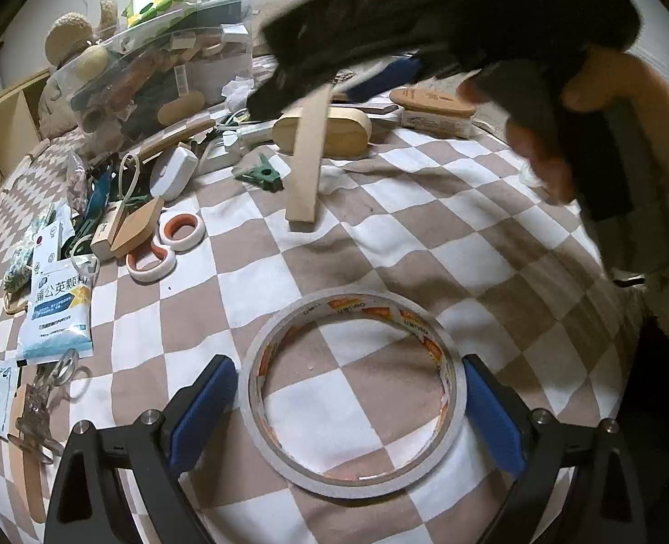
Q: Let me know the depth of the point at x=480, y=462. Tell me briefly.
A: Maybe 8.0 centimeters.
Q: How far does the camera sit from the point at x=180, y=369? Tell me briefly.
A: Depth: 11.3 centimeters.
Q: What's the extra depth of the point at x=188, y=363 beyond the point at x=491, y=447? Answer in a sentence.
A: My estimate is 4.8 centimeters.
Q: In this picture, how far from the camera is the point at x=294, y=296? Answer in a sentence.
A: It's about 13.8 centimeters away.
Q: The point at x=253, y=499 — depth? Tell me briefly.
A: Estimated at 7.6 centimeters.
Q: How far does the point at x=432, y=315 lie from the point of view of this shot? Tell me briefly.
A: 12.5 centimeters from the camera.
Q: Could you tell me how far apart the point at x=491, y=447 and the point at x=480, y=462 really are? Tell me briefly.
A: Looks like 2.2 centimeters.
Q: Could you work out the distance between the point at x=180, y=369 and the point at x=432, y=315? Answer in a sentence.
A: It's about 12.3 centimeters.
